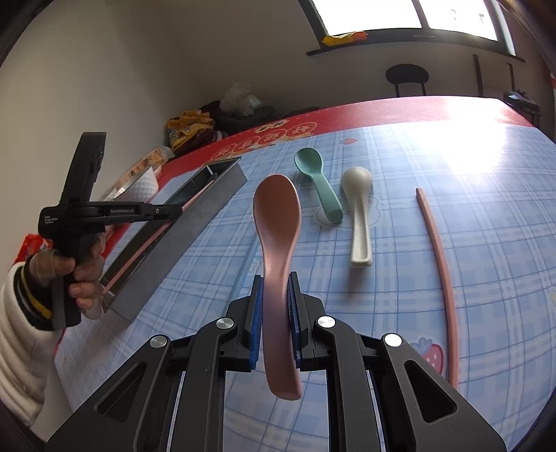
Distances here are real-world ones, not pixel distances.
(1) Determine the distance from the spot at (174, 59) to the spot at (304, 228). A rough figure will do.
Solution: Looks like 1506mm.
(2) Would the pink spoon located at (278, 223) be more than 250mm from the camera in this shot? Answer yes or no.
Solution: No.
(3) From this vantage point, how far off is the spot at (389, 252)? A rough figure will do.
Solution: I'd say 148mm.
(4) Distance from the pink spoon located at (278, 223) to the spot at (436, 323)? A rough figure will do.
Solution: My estimate is 125mm.
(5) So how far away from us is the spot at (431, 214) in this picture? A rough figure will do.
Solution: Roughly 146mm from the viewpoint.
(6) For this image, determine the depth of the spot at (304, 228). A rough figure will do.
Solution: 206mm from the camera.
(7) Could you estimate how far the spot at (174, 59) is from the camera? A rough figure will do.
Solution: Estimated at 951mm.
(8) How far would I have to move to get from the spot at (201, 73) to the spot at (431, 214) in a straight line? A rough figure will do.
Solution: 1517mm
